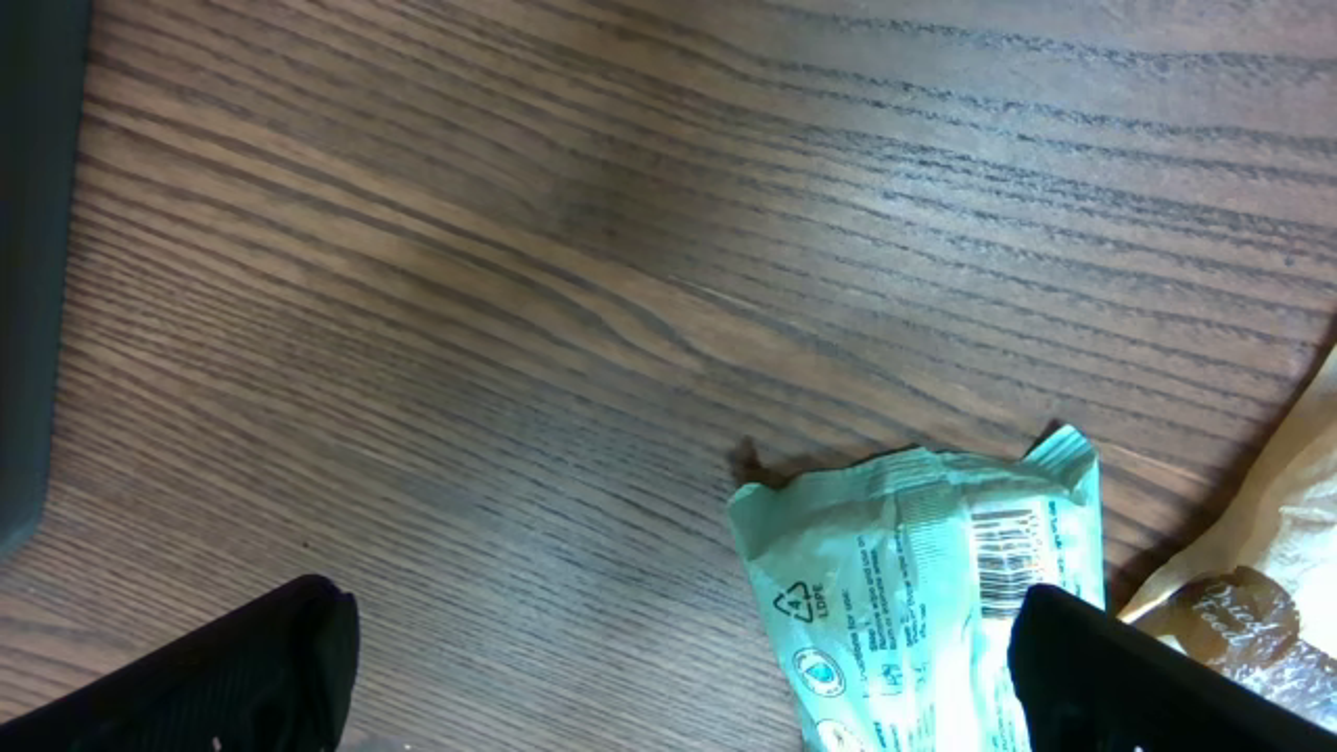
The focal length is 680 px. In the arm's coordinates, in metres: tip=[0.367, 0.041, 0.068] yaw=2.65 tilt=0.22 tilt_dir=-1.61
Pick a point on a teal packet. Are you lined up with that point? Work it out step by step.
Teal packet: at (899, 550)
Spot straight below the gripper: (696, 438)
Offset right in the picture: about 0.045 m
Offset up in the picture: about -0.016 m
Picture right, in the arm's axes = (cos(yaw), sin(yaw)) = (cos(2.65), sin(2.65)) = (-0.882, 0.472)
Picture up, in the arm's axes = (-sin(yaw), cos(yaw)) = (-0.472, -0.882)
Move = offset right * picture right + offset up * picture up = 0.045 * (-0.882, 0.472) + (-0.016) * (-0.472, -0.882) = (-0.032, 0.035) m
Target = tip + move = (0.367, 0.041) + (-0.032, 0.035) = (0.335, 0.076) m
Distance to move = sqrt((-0.032)^2 + 0.035^2) = 0.047 m
Lined up (within 0.02 m)? 0.047 >= 0.02, so no
